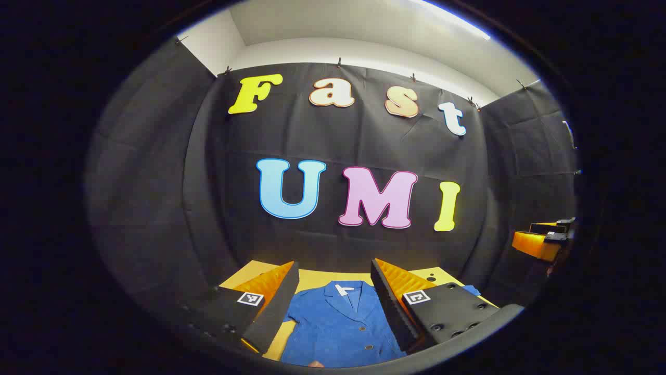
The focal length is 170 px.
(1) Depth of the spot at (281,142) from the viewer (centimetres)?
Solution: 73.9 centimetres.
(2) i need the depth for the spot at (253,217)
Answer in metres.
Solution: 0.780 metres.
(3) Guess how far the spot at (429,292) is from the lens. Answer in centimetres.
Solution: 6.6 centimetres.
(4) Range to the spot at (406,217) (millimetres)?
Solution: 741 millimetres.
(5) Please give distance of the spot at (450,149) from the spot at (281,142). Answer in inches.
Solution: 35.6 inches.
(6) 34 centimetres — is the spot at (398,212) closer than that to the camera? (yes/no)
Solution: No.
